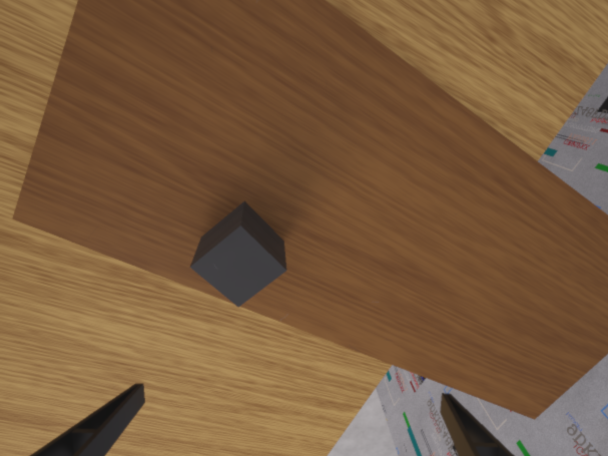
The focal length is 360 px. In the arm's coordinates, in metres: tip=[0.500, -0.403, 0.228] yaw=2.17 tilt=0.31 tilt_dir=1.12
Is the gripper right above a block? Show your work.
Block: at (240, 255)
Spot straight below the gripper: (280, 234)
Error right in the picture ≈ -0.024 m
Error up in the picture ≈ 0.007 m, ignoring height (the point only appears below the landing spot because of the viewpoint)
Picture right, in the arm's axes = (cos(yaw), sin(yaw)) = (cos(2.17), sin(2.17)) = (-0.564, 0.826)
Picture up, in the arm's axes = (-sin(yaw), cos(yaw)) = (-0.826, -0.564)
Move = error right × picture right + error up × picture up = -0.024 × (-0.564, 0.826) + 0.007 × (-0.826, -0.564) = (0.008, -0.024) m
Target = tip + move = (0.500, -0.403) + (0.008, -0.024) = (0.508, -0.427) m
Distance to move = √(0.008² + (-0.024)²) = 0.025 m
Lined up (within 0.02 m)? 0.025 ≥ 0.02, so no
